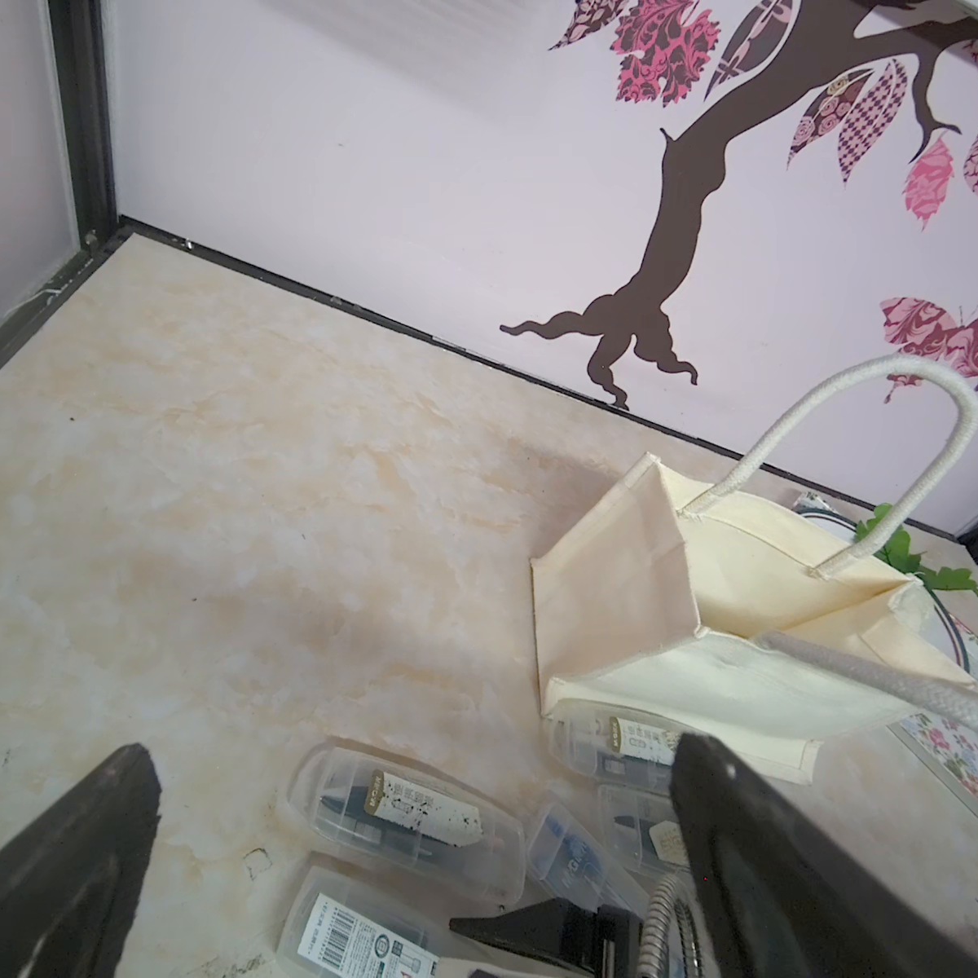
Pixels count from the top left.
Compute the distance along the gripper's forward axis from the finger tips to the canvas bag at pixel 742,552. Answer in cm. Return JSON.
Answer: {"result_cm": 29.0}
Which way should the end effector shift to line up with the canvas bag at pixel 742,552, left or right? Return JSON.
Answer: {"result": "right"}
